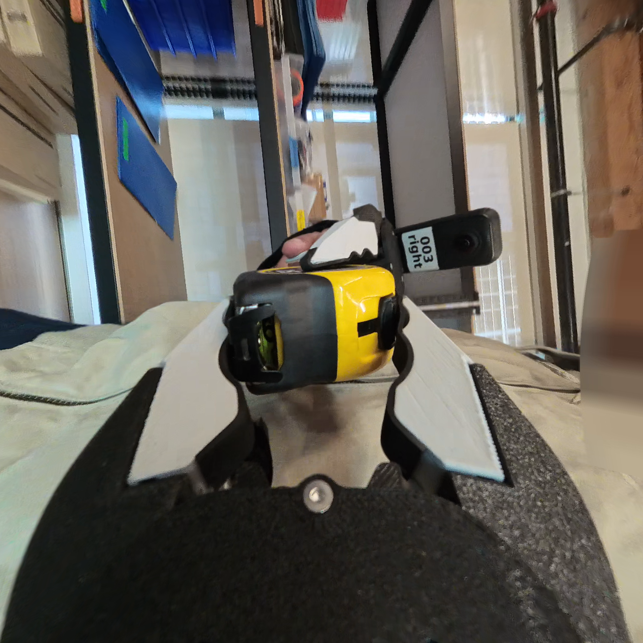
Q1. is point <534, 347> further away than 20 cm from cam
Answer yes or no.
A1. yes

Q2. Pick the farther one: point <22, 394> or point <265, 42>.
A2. Point <265, 42>, it's more distant.

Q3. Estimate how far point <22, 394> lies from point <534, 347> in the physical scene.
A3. Straight line: 60 cm.

